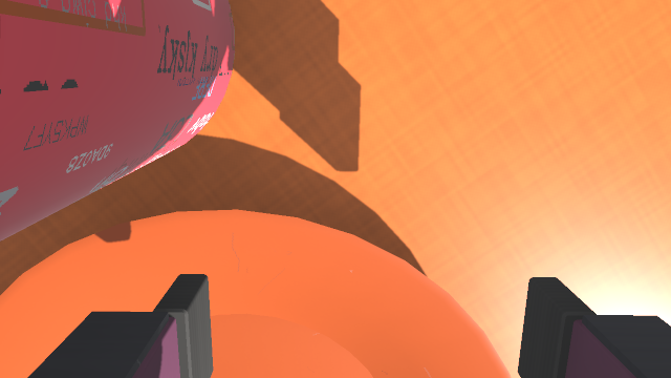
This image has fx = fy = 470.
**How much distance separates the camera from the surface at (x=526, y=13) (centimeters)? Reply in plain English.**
Looks like 14.0 cm.

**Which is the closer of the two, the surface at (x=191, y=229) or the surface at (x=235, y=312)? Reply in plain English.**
The surface at (x=191, y=229) is in front.

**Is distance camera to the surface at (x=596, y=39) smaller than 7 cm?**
No

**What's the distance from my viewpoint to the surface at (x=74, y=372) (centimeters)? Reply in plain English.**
I'd say 7.4 cm.

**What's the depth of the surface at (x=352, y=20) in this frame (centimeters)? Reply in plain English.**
14.1 cm from the camera.

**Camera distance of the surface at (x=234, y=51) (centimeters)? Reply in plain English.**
It's 13.7 cm away.

